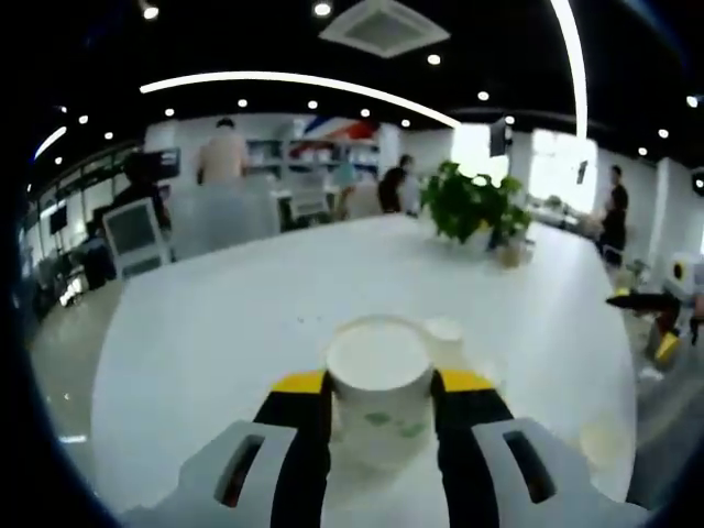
The broad white desk at (x=221, y=319) vs pixel (x=189, y=360), which is nearer the lens?
Comparing the broad white desk at (x=221, y=319) with pixel (x=189, y=360), the nearer to the camera is pixel (x=189, y=360).
Under 3.9 m from the camera, pixel (x=361, y=167)?
no
Which one is closer up, pixel (x=347, y=283) or pixel (x=396, y=217)?
Of pixel (x=347, y=283) and pixel (x=396, y=217), the shallower in depth is pixel (x=347, y=283).
What is the depth value of pixel (x=366, y=266)?
The depth of pixel (x=366, y=266) is 0.638 m.
If you measured straight from pixel (x=189, y=360) to the broad white desk at (x=221, y=319) with a ruler, what would you get?
Between pixel (x=189, y=360) and the broad white desk at (x=221, y=319), the distance is 0.121 m.
Report the point-to-point distance between pixel (x=348, y=347) and pixel (x=361, y=167).
Taking depth into account, pixel (x=348, y=347) and pixel (x=361, y=167) are 5.938 m apart.
At what distance from the camera does pixel (x=348, y=347) appear?
Pixel (x=348, y=347) is at a depth of 0.108 m.
What is the depth value of pixel (x=176, y=241)?
The z-distance from the camera to pixel (x=176, y=241) is 0.630 m.
